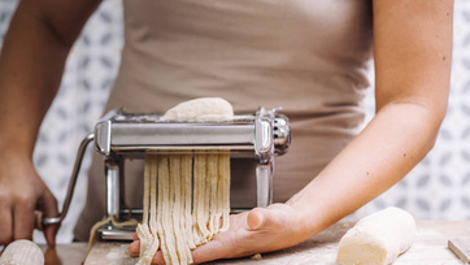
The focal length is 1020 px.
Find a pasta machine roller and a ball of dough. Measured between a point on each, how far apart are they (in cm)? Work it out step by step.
Pasta machine roller: at (177, 139), depth ≈ 110.0 cm
Ball of dough: at (377, 239), depth ≈ 103.4 cm
Difference in the image plane ≈ 22.9 cm
Depth difference = 110.0 - 103.4 = 6.6 cm
Straight-line distance = √(difference in the image plane² + depth difference²) = √(22.9² + 6.6²) = 23.8 cm
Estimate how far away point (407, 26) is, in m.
1.151
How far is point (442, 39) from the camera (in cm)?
114.9
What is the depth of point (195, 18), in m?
1.276
